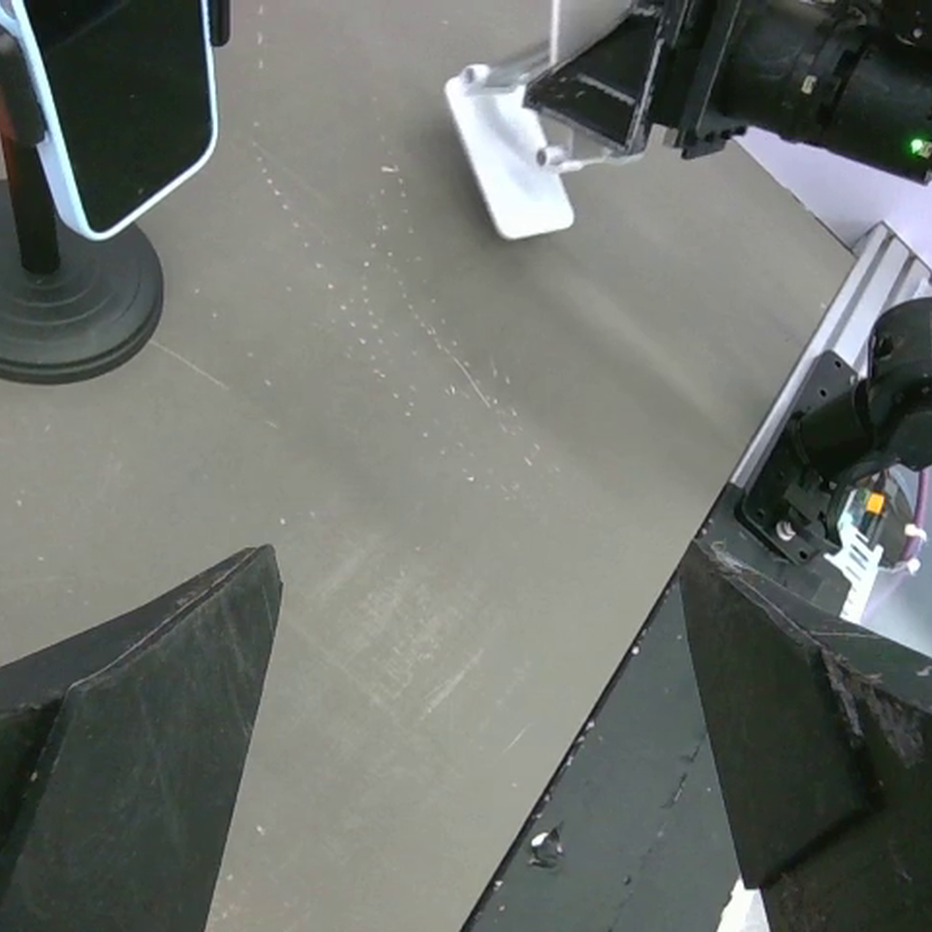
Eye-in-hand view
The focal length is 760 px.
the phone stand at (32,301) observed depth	35.7 cm
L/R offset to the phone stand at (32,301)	21.2 cm to the left
